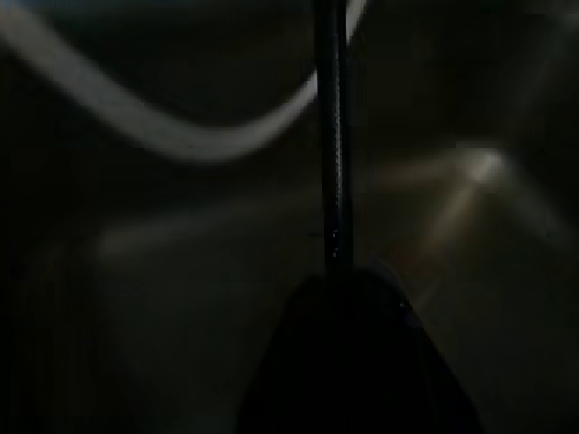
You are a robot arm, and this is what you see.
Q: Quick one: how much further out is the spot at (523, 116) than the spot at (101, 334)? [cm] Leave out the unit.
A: 10.8
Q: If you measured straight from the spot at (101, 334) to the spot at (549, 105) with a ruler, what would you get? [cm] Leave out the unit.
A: 36.1
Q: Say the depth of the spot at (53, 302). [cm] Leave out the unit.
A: 33.3
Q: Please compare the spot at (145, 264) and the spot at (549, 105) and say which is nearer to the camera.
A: spot at (145, 264)
